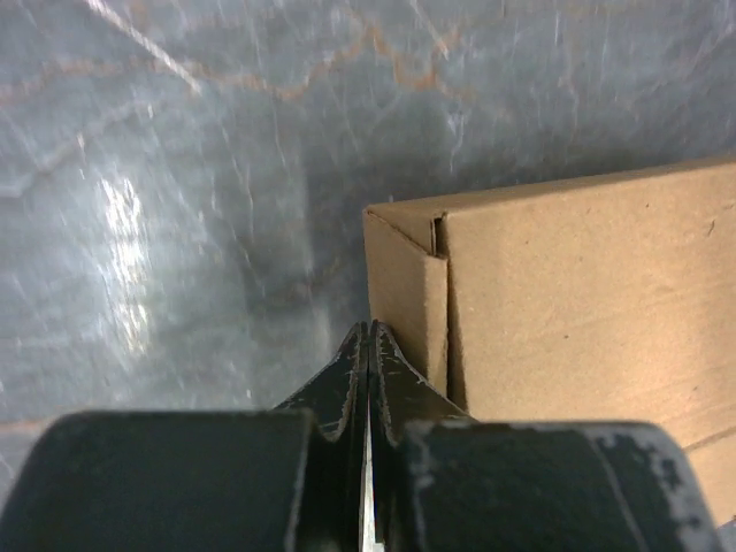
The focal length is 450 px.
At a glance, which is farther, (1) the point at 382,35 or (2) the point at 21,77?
(1) the point at 382,35

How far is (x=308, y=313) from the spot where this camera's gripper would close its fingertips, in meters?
0.033

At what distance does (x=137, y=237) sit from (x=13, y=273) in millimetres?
38

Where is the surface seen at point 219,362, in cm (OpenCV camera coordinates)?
(-5.8, 3.2, 16.7)

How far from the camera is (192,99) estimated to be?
14.4cm

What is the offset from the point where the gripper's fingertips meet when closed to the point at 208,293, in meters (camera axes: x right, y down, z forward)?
(-0.057, -0.014, 0.011)

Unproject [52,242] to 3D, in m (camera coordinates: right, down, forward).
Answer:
(-0.102, -0.011, 0.141)

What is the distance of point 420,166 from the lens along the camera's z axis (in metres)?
0.173

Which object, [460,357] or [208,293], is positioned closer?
[460,357]

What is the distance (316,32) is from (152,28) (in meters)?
0.051

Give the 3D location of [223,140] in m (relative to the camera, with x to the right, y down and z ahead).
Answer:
(-0.051, -0.045, 0.150)

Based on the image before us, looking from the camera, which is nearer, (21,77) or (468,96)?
(21,77)

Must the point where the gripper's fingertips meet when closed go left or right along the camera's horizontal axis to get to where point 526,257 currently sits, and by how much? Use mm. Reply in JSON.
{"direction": "right", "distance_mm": 42}

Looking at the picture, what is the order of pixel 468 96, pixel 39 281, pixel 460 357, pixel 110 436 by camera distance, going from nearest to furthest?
1. pixel 110 436
2. pixel 460 357
3. pixel 39 281
4. pixel 468 96

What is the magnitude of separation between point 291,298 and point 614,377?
112mm

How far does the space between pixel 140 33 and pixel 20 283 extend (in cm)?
8.7

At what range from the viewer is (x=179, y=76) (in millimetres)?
142

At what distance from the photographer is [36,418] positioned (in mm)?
152

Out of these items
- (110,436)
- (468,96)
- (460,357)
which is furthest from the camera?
(468,96)

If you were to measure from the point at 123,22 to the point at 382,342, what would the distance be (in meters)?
0.123

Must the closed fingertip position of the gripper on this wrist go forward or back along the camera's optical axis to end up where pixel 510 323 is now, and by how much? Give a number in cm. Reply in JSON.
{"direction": "back", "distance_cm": 2.7}

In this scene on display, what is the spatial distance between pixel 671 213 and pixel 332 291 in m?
0.115

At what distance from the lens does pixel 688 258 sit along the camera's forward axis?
0.454 ft

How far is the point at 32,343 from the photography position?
146 millimetres

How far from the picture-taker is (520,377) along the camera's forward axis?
12.7cm

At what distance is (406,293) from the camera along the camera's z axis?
13.0 cm

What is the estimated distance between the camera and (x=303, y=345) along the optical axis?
17.5cm
